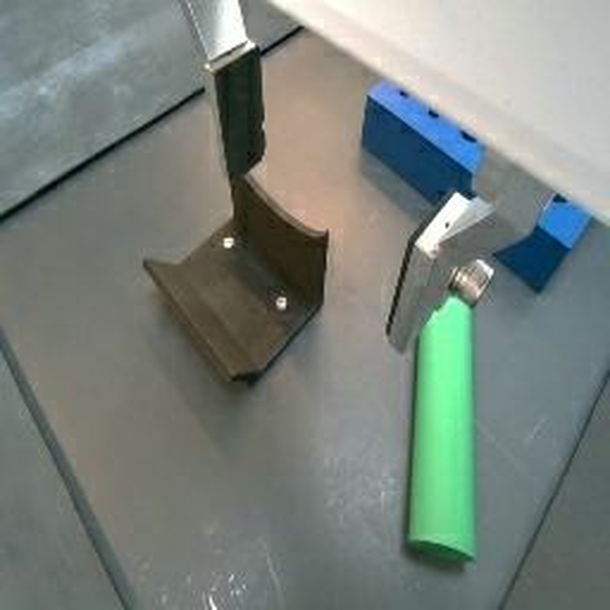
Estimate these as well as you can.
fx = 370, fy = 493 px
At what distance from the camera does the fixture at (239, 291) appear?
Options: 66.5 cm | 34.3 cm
34.3 cm
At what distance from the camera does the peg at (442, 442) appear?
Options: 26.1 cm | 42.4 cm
26.1 cm
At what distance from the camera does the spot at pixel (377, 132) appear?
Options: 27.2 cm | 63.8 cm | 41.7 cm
41.7 cm
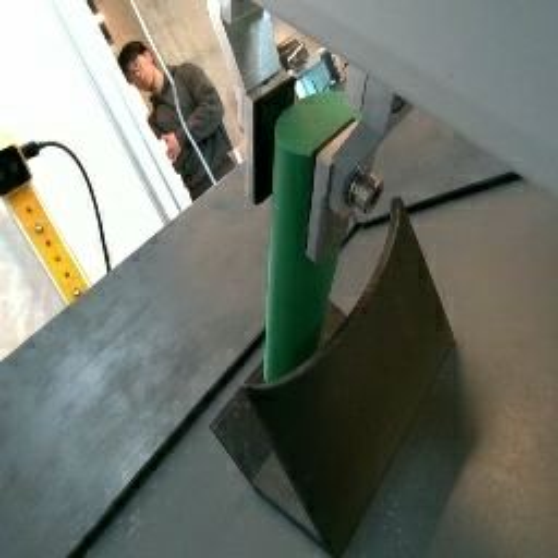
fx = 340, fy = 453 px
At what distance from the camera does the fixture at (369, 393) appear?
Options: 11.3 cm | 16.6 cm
16.6 cm
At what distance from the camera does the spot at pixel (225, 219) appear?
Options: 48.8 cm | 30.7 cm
48.8 cm
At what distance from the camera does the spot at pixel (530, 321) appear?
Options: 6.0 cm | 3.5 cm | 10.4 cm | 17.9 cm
17.9 cm
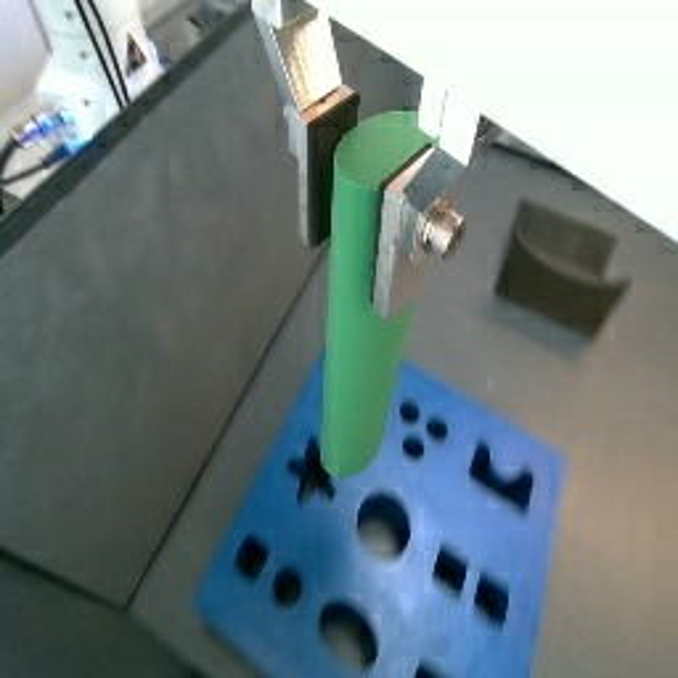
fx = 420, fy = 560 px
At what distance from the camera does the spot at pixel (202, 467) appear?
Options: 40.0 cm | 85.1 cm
40.0 cm
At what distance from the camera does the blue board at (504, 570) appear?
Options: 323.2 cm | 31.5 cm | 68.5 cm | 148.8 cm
31.5 cm
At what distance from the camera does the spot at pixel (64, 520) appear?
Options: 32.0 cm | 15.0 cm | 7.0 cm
32.0 cm
